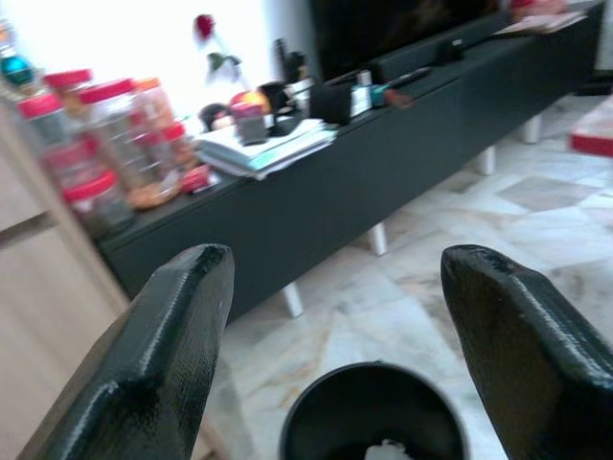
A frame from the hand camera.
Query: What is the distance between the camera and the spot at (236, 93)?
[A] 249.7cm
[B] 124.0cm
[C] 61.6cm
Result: B
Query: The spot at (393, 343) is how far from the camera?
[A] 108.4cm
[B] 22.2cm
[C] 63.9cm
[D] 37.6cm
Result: A
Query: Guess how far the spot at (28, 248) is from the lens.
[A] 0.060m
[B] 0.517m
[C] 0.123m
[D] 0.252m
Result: B
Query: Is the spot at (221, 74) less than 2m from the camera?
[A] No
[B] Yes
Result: B
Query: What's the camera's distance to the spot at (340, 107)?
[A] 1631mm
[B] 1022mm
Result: B
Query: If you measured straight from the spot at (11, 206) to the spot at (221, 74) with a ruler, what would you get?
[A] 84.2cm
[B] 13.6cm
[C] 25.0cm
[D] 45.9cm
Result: A
